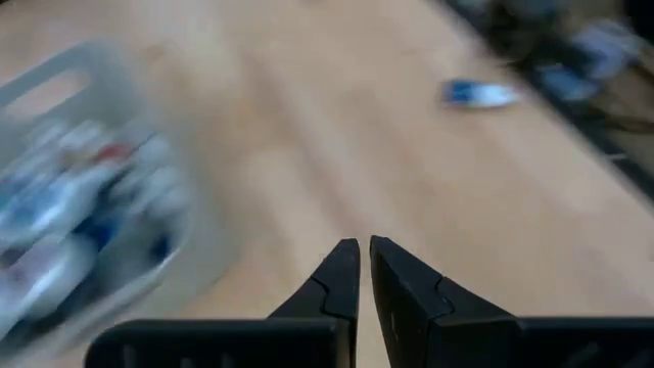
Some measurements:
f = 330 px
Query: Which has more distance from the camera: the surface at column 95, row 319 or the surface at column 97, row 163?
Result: The surface at column 97, row 163.
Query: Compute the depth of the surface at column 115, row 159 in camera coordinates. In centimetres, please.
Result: 27.5 cm.
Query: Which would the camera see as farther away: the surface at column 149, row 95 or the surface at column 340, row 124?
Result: The surface at column 149, row 95.
